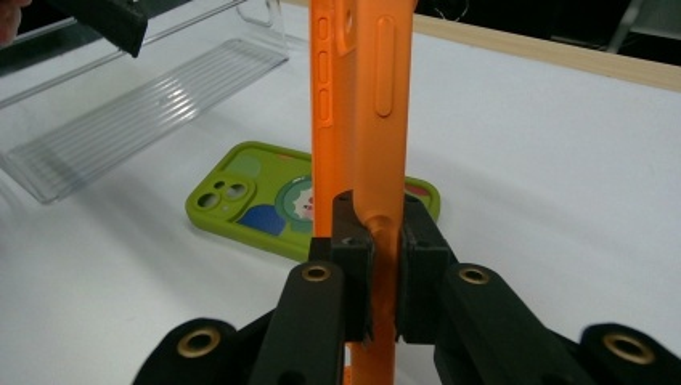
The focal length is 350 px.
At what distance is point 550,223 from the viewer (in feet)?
0.68

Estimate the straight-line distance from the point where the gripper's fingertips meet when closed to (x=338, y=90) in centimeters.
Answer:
4.1

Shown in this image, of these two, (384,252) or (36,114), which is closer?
(384,252)

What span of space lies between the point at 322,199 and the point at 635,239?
0.18 meters

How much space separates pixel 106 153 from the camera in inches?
11.17

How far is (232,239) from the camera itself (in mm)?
213

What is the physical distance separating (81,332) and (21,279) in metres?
0.06

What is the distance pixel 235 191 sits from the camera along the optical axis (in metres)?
0.23

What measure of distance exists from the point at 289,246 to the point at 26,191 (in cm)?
22.0

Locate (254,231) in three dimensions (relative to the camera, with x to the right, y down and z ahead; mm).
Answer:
(-50, 23, 203)

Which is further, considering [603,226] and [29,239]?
[29,239]

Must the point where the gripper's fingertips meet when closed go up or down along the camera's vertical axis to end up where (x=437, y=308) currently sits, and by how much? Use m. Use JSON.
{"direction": "down", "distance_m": 0.019}

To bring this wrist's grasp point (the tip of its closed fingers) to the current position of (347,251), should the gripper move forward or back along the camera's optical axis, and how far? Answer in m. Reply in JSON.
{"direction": "back", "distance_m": 0.039}

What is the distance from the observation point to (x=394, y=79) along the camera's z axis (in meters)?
0.07

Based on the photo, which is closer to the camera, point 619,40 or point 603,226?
point 603,226

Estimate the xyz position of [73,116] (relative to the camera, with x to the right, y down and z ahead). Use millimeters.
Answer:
(-251, -71, 325)

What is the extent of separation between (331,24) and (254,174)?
14.7 centimetres

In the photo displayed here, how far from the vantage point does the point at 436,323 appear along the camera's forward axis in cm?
7.6

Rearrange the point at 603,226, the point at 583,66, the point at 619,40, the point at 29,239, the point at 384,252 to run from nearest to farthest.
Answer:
the point at 384,252, the point at 603,226, the point at 29,239, the point at 583,66, the point at 619,40

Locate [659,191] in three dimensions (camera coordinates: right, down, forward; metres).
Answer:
(0.197, 0.000, 0.214)

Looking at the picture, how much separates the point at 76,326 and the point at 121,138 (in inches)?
6.59

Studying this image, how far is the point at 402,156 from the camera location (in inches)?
3.00

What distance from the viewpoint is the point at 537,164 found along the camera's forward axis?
0.24 meters

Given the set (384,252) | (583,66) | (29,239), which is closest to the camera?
(384,252)

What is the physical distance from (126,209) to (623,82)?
0.40 metres

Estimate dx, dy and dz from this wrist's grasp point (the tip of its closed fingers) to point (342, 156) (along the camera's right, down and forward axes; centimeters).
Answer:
(-0.8, -1.9, 0.9)

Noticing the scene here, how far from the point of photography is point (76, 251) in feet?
0.72
